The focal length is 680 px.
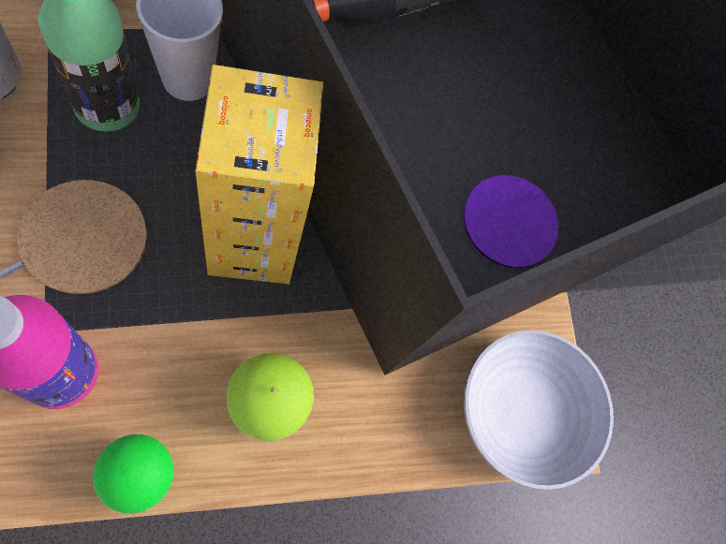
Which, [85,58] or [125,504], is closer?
[125,504]

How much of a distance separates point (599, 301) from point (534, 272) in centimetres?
126.0

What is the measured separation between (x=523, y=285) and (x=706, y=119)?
1.273 feet

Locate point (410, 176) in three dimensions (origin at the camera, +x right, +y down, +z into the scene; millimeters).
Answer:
(46, -92, 655)

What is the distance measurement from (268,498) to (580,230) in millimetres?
387

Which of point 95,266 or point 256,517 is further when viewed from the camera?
point 256,517

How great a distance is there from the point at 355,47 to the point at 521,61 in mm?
180

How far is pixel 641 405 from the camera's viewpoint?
1.513 m

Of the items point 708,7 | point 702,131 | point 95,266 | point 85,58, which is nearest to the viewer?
point 85,58

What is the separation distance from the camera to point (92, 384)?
0.539m

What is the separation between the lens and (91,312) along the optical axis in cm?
56.4

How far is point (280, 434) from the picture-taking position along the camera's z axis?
0.518m

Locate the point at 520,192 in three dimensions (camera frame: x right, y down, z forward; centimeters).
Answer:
(15.5, -7.8, 66.6)

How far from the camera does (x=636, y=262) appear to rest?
0.673m

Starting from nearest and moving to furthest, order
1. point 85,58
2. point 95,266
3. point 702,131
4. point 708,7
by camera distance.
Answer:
point 85,58 < point 95,266 < point 708,7 < point 702,131

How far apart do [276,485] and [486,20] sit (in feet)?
1.716

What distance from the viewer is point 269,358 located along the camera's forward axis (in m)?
0.526

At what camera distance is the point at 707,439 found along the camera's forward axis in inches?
59.68

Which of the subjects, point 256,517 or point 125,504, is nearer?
point 125,504

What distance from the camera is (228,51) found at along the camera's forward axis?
26.22 inches

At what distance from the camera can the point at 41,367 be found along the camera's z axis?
1.407 ft

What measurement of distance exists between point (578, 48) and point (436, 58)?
16.7 cm

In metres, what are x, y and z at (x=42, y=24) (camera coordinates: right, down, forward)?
(-0.238, -0.183, 0.504)
